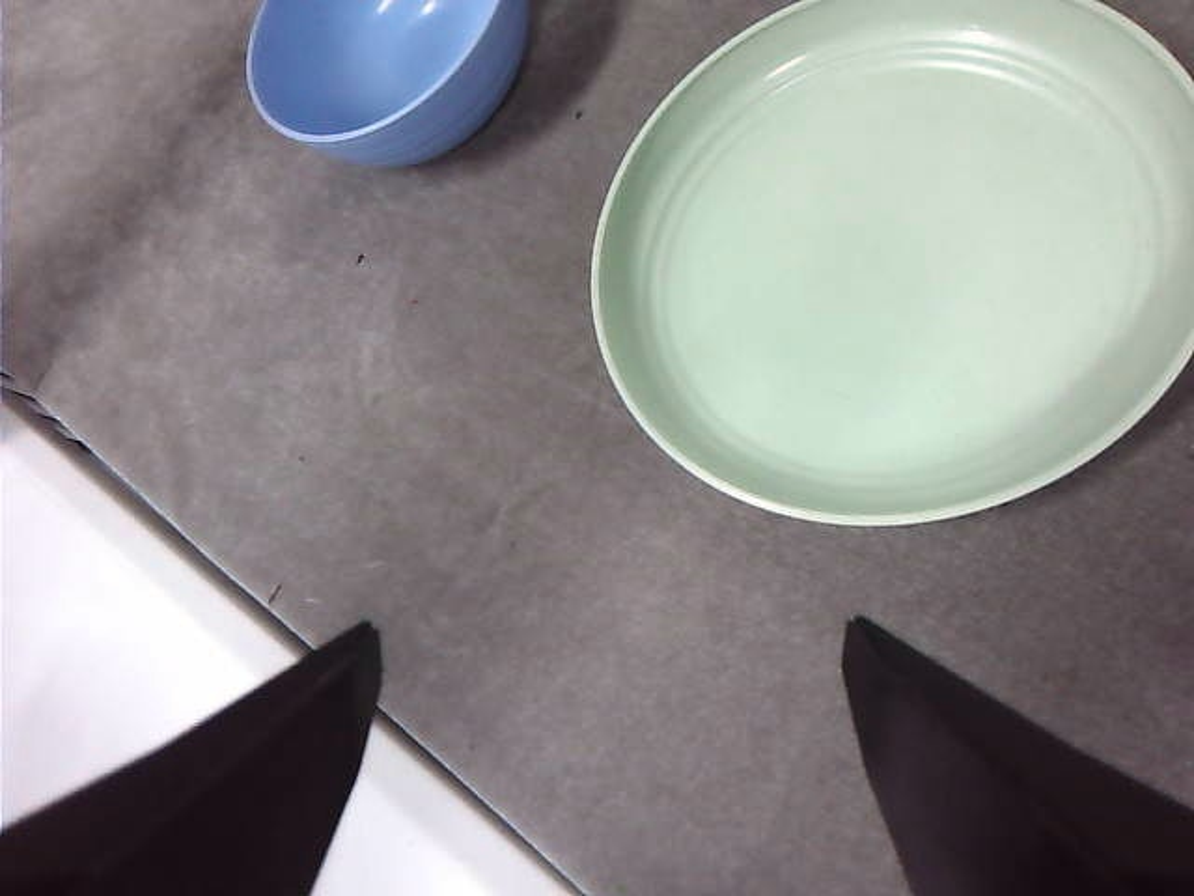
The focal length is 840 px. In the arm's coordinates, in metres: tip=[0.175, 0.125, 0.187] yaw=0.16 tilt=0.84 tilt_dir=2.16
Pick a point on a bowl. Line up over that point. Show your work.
Bowl: pixel (383, 77)
Where the gripper would land: (831, 719)
Gap right in the picture: about -0.190 m
Gap up in the picture: about 0.305 m
Picture right, in the arm's axes = (cos(yaw), sin(yaw)) = (cos(0.16), sin(0.16)) = (0.987, 0.159)
Picture up, in the arm's axes = (-sin(yaw), cos(yaw)) = (-0.159, 0.987)
Move = gap right * picture right + gap up * picture up = -0.190 * (0.987, 0.159) + 0.305 * (-0.159, 0.987) = (-0.236, 0.271) m
Goal = tip + move = (0.175, 0.125) + (-0.236, 0.271) = (-0.061, 0.396) m
Length of the move = sqrt((-0.236)^2 + 0.271^2) = 0.359 m
Lined up to begin with (within 0.02 m)? 0.359 >= 0.02, so no
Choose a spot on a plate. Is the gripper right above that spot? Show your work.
Plate: pixel (896, 252)
Where the gripper would land: (831, 719)
Gap right in the picture: about 0.037 m
Gap up in the picture: about 0.156 m
Picture right, in the arm's axes = (cos(yaw), sin(yaw)) = (cos(0.16), sin(0.16)) = (0.987, 0.159)
Picture up, in the arm's axes = (-sin(yaw), cos(yaw)) = (-0.159, 0.987)
Move = gap right * picture right + gap up * picture up = 0.037 * (0.987, 0.159) + 0.156 * (-0.159, 0.987) = (0.012, 0.160) m
Goal = tip + move = (0.175, 0.125) + (0.012, 0.160) = (0.187, 0.285) m
Length of the move = sqrt(0.012^2 + 0.160^2) = 0.160 m
Lined up (within 0.02 m)? 0.160 >= 0.02, so no
